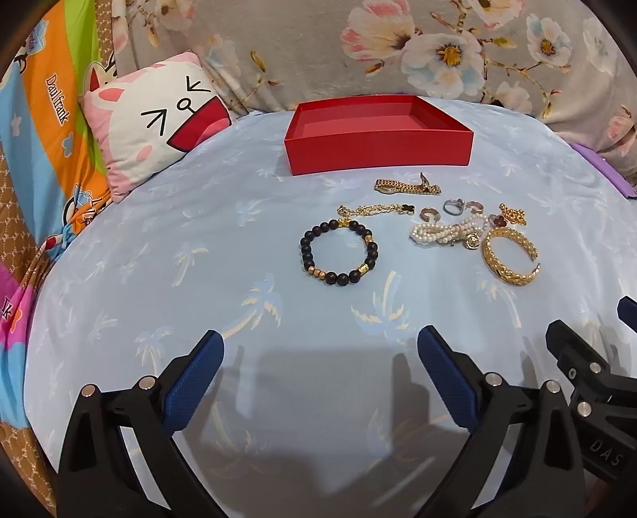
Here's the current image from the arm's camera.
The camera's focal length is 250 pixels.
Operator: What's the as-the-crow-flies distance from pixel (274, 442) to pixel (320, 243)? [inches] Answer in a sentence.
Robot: As the crow flies, pixel (274, 442) to pixel (320, 243) is 5.8 in.
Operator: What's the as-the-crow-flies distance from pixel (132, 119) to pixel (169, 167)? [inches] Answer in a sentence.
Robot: As the crow flies, pixel (132, 119) to pixel (169, 167) is 6.1 in.
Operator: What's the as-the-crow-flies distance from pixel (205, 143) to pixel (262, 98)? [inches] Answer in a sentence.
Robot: As the crow flies, pixel (205, 143) to pixel (262, 98) is 8.7 in.
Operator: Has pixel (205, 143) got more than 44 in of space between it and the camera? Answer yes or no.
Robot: No.
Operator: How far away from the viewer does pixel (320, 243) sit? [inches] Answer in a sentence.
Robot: Pixel (320, 243) is at a depth of 7.8 in.
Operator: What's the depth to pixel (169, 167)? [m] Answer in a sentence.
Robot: Pixel (169, 167) appears at a camera distance of 0.447 m.
